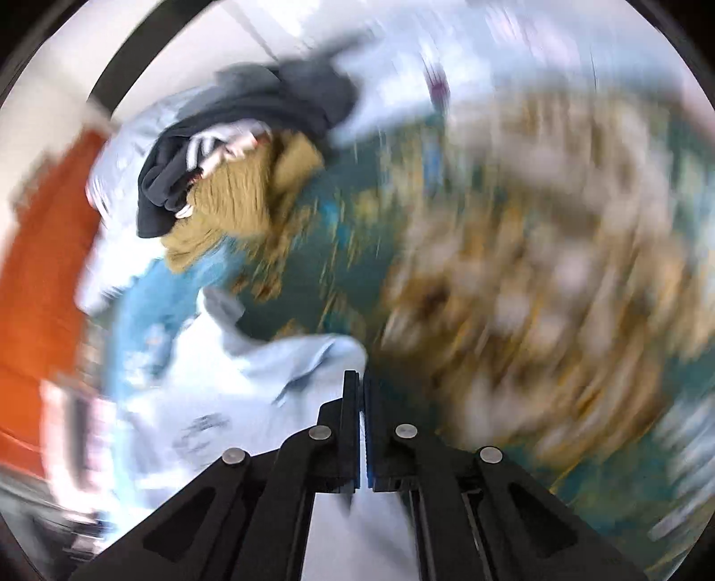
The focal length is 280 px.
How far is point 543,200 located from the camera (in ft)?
0.569

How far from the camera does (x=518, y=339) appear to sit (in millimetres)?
151

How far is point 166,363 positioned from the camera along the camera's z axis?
1.074 ft

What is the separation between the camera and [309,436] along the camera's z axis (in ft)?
0.253

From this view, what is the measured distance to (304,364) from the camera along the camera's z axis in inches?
7.23

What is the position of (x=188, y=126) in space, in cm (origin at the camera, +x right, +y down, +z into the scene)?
(-19.5, -21.0, 22.2)

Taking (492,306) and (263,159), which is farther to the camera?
(263,159)

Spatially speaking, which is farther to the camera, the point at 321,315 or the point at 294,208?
the point at 294,208

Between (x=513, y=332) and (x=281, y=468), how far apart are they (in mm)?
152

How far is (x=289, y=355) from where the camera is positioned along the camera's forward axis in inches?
7.21

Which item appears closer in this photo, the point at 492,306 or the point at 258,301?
the point at 492,306

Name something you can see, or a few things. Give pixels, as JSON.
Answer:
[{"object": "orange wooden headboard", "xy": [40, 291]}]

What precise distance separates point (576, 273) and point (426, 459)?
0.168m

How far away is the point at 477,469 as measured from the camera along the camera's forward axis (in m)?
0.064

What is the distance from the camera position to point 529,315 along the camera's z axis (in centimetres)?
15.3

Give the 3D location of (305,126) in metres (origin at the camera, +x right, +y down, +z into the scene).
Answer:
(-0.062, -0.217, 0.275)

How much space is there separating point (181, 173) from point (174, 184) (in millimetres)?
19

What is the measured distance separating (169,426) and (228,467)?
28.4cm
